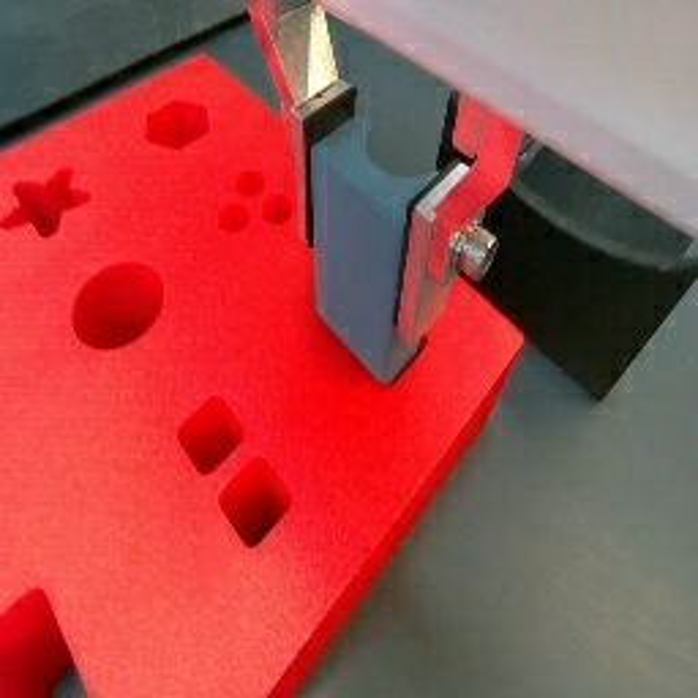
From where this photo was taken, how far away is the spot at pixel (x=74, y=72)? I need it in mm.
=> 310 mm
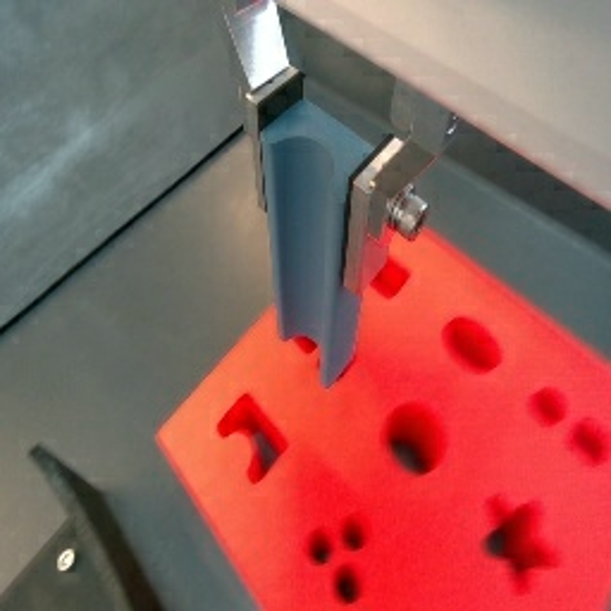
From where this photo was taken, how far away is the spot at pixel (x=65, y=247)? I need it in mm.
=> 369 mm
